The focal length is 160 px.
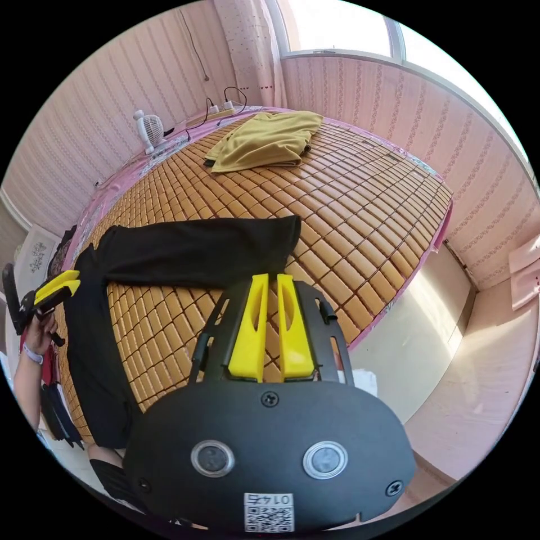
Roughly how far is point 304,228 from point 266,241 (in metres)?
0.06

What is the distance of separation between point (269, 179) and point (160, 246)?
24.9 cm

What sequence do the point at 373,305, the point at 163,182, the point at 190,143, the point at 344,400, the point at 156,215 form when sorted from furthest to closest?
the point at 190,143 → the point at 163,182 → the point at 156,215 → the point at 373,305 → the point at 344,400

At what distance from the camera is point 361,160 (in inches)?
10.97

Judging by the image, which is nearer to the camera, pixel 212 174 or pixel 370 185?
pixel 370 185

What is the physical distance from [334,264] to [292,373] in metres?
0.17

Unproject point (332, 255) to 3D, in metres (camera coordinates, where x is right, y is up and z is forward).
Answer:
(0.084, 0.027, 0.202)

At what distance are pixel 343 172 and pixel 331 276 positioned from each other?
237mm

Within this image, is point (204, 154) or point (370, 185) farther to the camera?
point (204, 154)

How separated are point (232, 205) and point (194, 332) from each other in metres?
0.22

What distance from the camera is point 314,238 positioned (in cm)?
21.6

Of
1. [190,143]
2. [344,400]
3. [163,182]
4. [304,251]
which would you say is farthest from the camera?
[190,143]

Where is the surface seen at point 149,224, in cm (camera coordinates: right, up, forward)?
(-29.7, 12.5, 30.6)

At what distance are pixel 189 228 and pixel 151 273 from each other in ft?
0.35

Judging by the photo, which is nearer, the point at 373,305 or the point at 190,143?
the point at 373,305

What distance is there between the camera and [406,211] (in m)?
0.21

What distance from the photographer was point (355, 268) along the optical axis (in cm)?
19.1

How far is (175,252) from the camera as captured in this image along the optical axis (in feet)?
0.78

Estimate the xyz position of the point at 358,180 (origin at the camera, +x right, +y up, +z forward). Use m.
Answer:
(0.176, 0.190, 0.252)

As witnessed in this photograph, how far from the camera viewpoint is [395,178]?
9.65 inches

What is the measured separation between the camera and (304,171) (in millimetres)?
281

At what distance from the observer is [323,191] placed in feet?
0.82

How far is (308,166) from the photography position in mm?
286
